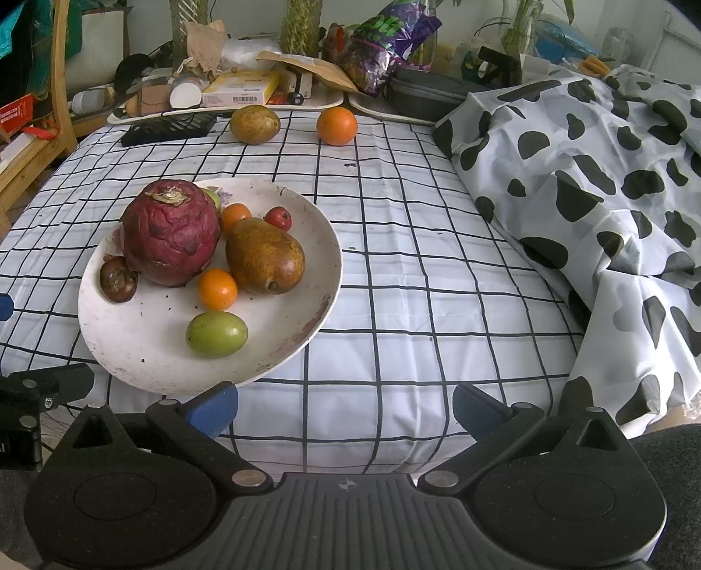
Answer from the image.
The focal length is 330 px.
**What distance separates point <160, 199> from the camera (cm)? Return JSON.**
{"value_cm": 18.0}

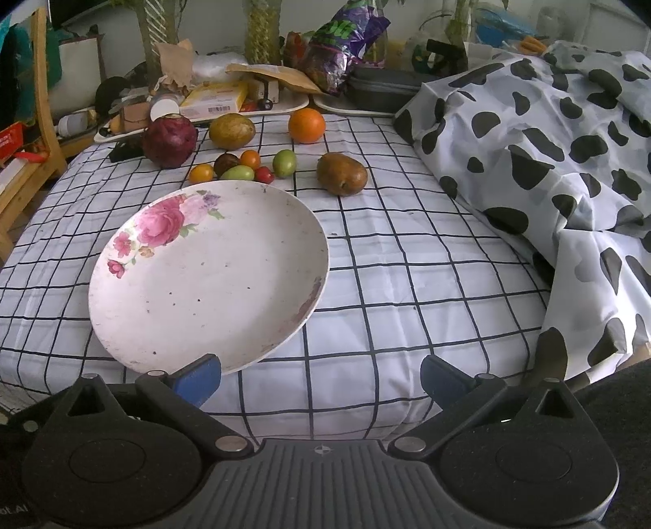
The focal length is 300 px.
**What distance separates point <294, 392> from the camera (cm)? Return JSON.**
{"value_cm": 19.8}

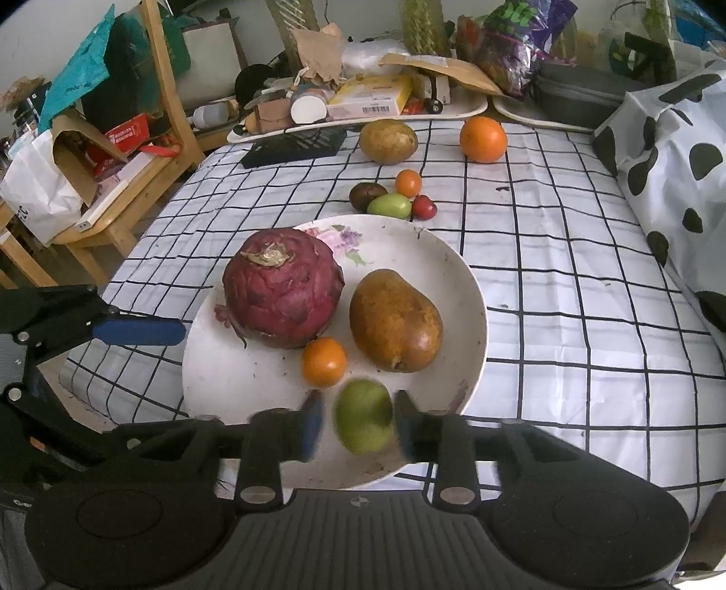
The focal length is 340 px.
**What distance separates point <161, 200> from the camera (cm)? Return JSON.**
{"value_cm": 75.4}

